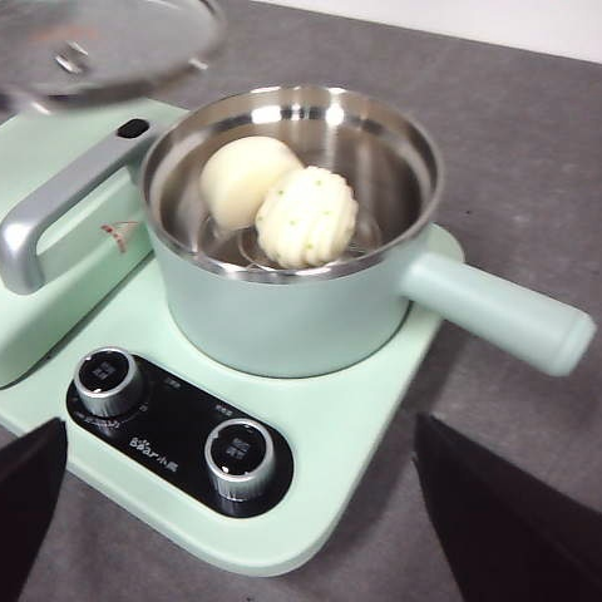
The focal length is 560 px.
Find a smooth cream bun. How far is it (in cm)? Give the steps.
Location: (247, 178)
Edges: (209, 214), (276, 139)
Apparent size = sqrt((276 - 209)**2 + (214 - 139)**2) = 101 px
Physical size ~ 6.0 cm
Depth = focal length * physical size / apparent size = 560 * 6.0 / 101 = 33.3 cm
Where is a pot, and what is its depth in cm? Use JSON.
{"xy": [305, 314], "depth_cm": 27.3}
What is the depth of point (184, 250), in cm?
26.7
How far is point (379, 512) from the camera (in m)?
0.319
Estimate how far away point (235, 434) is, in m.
0.272
